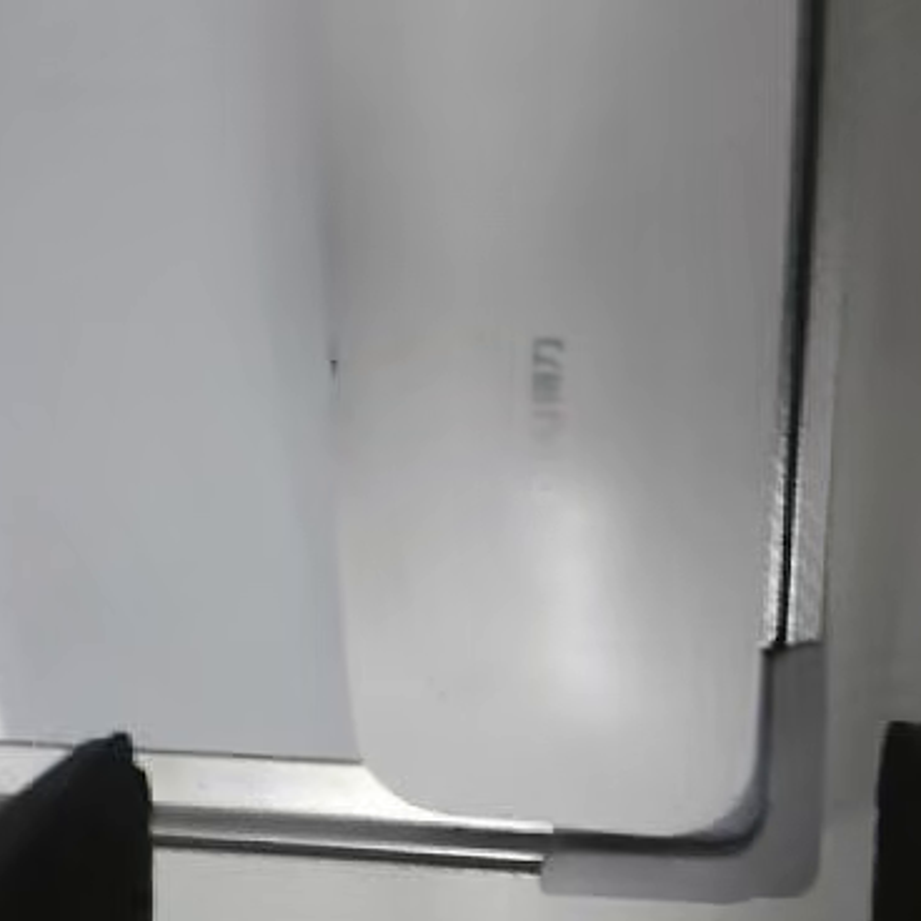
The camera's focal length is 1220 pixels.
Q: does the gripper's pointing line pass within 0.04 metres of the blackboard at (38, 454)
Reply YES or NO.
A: NO
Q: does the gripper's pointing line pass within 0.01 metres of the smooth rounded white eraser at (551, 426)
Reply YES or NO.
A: NO
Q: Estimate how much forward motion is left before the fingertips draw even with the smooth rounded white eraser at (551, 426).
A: 6.2 centimetres
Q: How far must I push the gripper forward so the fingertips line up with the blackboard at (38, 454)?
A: 10.6 centimetres
